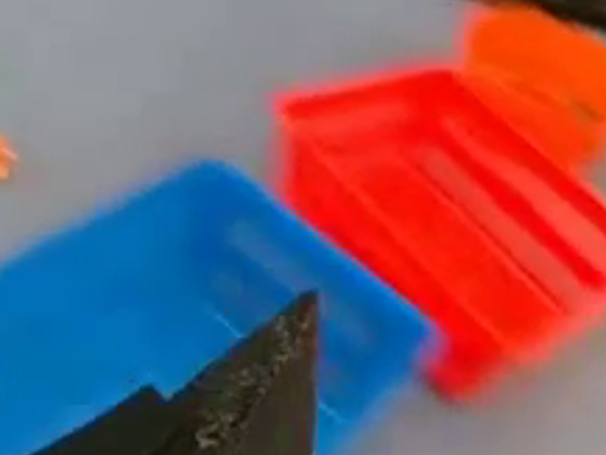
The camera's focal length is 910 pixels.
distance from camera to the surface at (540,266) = 42.6 centimetres
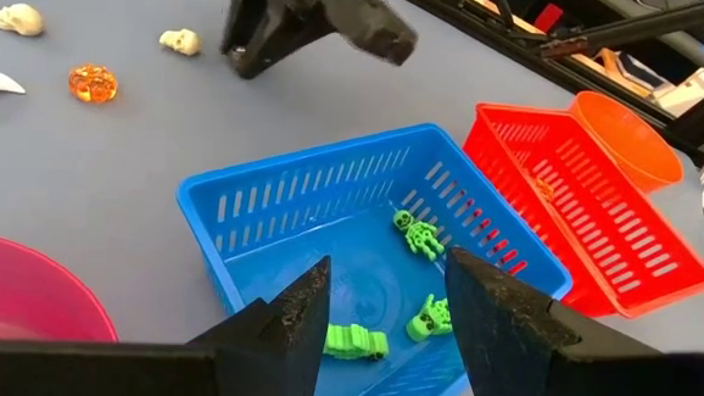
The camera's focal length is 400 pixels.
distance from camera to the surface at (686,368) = 3.8 centimetres
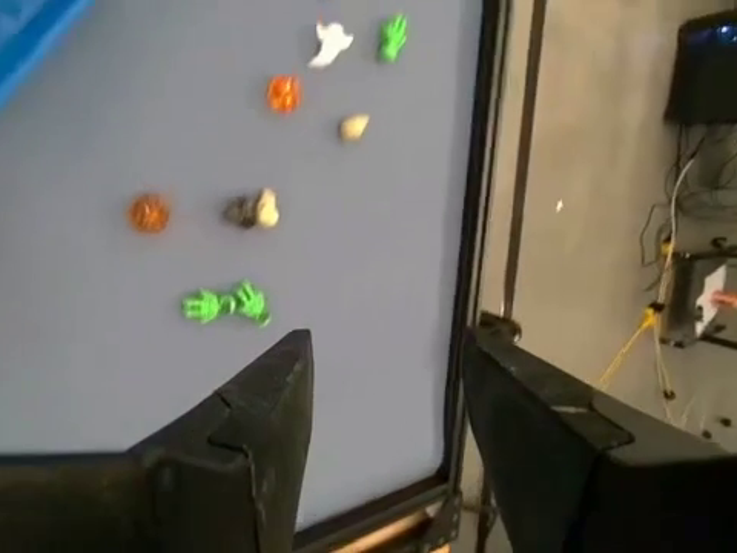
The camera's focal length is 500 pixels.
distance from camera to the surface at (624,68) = 211.0 centimetres
